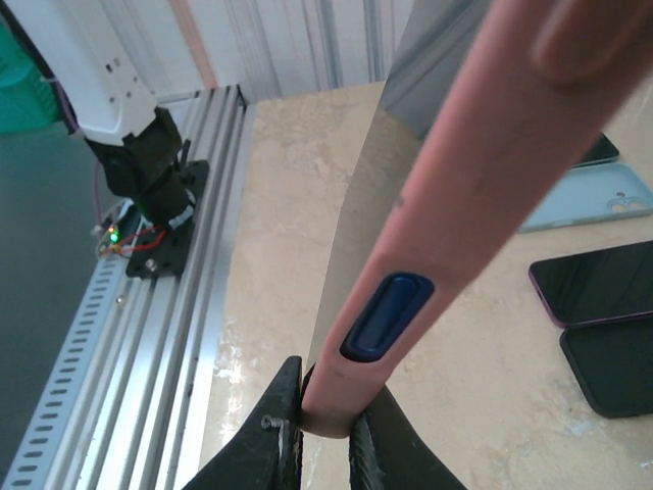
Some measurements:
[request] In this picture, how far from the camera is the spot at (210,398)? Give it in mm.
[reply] 365 millimeters
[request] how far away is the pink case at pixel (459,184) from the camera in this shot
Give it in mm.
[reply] 45 millimeters
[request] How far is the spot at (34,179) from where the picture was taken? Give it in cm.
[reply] 64.4 centimeters
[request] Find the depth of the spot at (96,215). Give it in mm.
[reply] 558 millimeters
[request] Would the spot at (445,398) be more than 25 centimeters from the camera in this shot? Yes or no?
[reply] Yes
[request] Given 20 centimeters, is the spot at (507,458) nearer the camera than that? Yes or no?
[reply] No
